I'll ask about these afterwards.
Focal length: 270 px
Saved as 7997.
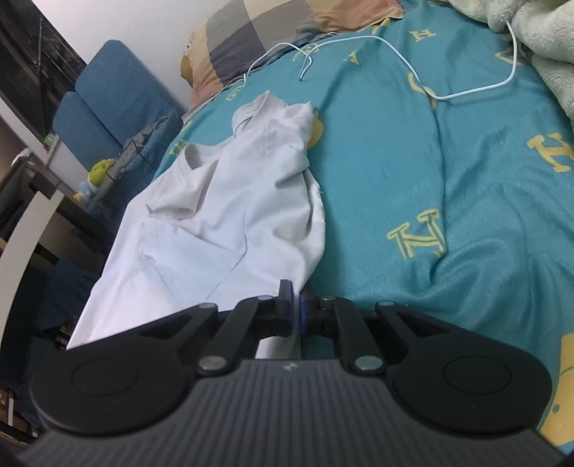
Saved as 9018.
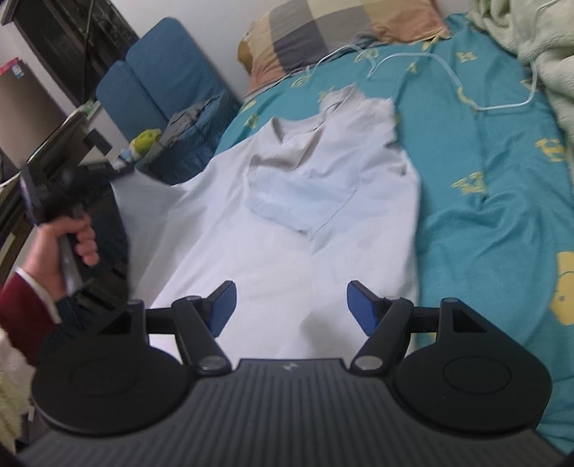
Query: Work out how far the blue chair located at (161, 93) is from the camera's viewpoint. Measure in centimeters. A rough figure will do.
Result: 113 cm.
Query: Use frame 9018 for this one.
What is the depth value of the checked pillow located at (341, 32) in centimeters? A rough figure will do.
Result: 67 cm.
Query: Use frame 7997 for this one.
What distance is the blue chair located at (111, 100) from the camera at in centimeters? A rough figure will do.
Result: 96 cm.
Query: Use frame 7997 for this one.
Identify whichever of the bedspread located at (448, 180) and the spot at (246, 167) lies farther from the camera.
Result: The spot at (246, 167).
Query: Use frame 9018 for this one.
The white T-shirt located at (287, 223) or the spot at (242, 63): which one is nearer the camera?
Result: The white T-shirt located at (287, 223).
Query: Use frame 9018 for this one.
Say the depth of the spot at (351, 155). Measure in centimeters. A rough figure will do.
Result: 32 cm.
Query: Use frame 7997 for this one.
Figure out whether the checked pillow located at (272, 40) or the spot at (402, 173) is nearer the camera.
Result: The spot at (402, 173).
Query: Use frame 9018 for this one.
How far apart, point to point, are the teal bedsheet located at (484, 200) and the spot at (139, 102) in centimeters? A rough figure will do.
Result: 149 cm.
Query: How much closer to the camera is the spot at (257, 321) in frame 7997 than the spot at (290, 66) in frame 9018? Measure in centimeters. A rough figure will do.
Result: 67 cm.
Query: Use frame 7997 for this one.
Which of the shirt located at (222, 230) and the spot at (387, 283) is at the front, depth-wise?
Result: The spot at (387, 283).
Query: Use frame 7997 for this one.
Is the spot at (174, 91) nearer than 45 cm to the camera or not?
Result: Nope.
